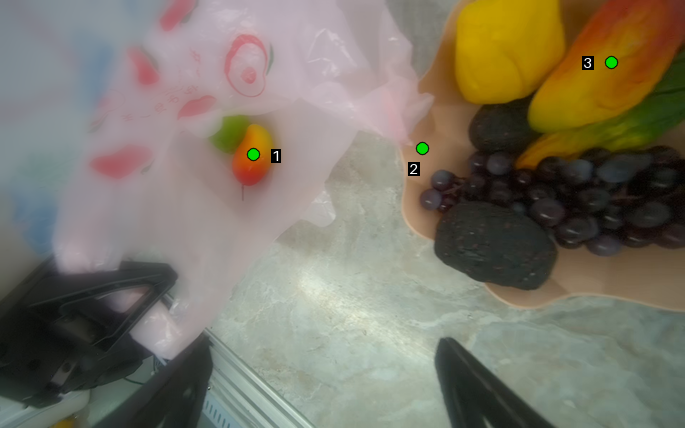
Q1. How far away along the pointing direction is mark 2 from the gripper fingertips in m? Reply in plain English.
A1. Mark 2 lies ahead of the gripper tips, along the gripper axis, by 0.183 metres.

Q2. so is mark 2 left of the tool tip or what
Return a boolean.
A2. false

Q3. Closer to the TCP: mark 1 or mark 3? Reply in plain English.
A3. Comparing mark 1 with mark 3, the fingertips are nearer to mark 3.

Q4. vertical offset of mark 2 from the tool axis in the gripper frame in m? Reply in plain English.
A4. For the arm to point straight at mark 2, its up/down shift in the gripper's own frame is 0.035 metres up.

